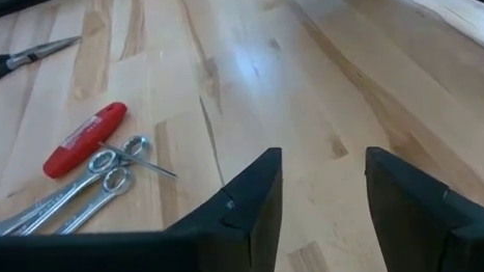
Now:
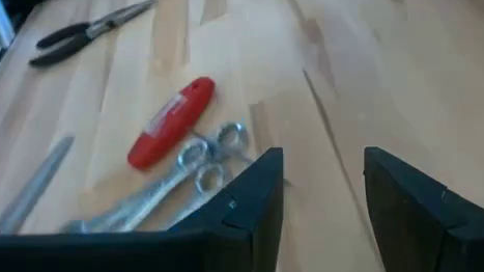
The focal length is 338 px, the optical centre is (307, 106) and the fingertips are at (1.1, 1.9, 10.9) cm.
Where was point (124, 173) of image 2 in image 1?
[39, 181]
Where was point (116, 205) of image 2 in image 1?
[30, 206]
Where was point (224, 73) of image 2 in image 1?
[136, 99]
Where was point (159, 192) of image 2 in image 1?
[70, 192]
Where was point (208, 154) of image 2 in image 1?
[116, 161]
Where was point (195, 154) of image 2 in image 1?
[104, 161]
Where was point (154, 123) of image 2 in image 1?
[71, 139]
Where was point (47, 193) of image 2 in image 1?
out of view
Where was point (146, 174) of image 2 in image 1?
[59, 180]
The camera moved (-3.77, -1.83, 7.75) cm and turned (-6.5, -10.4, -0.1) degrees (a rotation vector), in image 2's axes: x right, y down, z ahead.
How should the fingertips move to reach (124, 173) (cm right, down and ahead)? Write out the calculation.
Same point in image 1: (39, 181)
Lens distortion: small
Without the rotation = (39, 181) rotated by (6.5, 10.4, 0.1) degrees = (131, 135)
Parallax in y = 135 - 173 = -38 px
Pixels from centre = 135 - 106 = 29 px
Depth = (focal length * move down - pixels from centre * move ahead) / parallax = (338 * (-1.83) - 29 * 7.75) / (-38) = (-618.54 - 224.75) / (-38) = -843.29 / (-38) = 22.2 cm
Right of the camera = (x - centre x) * depth / focal length = (124 - 307) * 22.2 / 338 = -12.0 cm
Down from the camera = (y - centre y) * depth / focal length = (173 - 106) * 22.2 / 338 = 4.4 cm
From the fingertips = (right, down, depth) - fingertips = (-12.0, 4.4, 22.2) - (1.1, 1.9, 10.9) = (-13.1, 2.5, 11.3) cm
Between the fingers? no
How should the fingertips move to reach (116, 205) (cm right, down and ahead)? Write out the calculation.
Same point in image 1: (30, 206)
Lens distortion: small
Without the rotation = (30, 206) rotated by (6.5, 10.4, 0.1) degrees = (125, 156)
Parallax in y = 156 - 205 = -49 px
Pixels from centre = 156 - 106 = 50 px
Depth = (focal length * move down - pixels from centre * move ahead) / parallax = (338 * (-1.83) - 50 * 7.75) / (-49) = (-618.54 - 387.5) / (-49) = -1006.04 / (-49) = 20.5 cm
Right of the camera = (x - centre x) * depth / focal length = (116 - 307) * 20.5 / 338 = -11.6 cm
Down from the camera = (y - centre y) * depth / focal length = (205 - 106) * 20.5 / 338 = 6.0 cm
From the fingertips = (right, down, depth) - fingertips = (-11.6, 6.0, 20.5) - (1.1, 1.9, 10.9) = (-12.7, 4.1, 9.6) cm
Between the fingers? no
